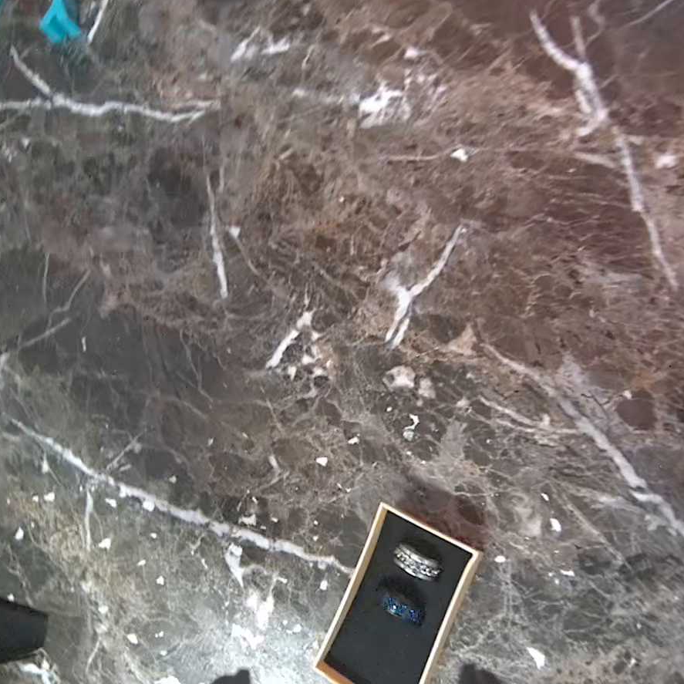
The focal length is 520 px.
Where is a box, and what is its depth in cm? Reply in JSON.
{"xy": [375, 655], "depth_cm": 23.6}
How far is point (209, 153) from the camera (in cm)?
35.0
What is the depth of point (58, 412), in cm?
34.6
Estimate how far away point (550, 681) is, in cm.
22.7
